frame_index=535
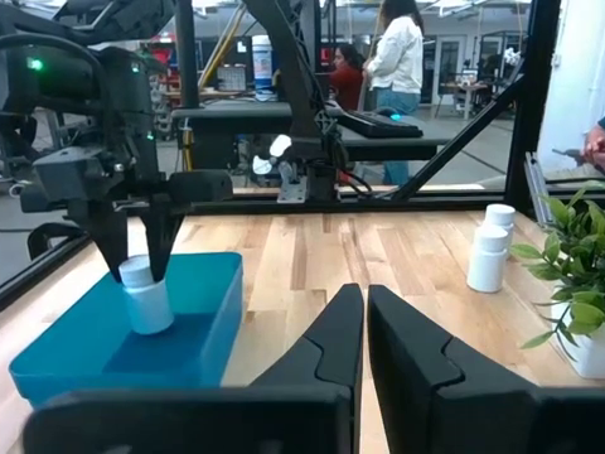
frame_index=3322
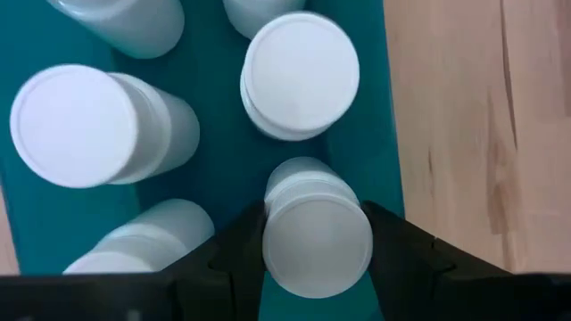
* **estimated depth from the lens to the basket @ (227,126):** 15.8 centimeters
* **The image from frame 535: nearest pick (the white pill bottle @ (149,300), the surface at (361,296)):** The surface at (361,296)
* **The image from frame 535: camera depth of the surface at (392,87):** 224.2 centimeters
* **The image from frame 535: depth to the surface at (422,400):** 6.1 centimeters
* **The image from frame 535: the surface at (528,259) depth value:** 37.3 centimeters
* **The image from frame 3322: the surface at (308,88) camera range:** 9.0 centimeters
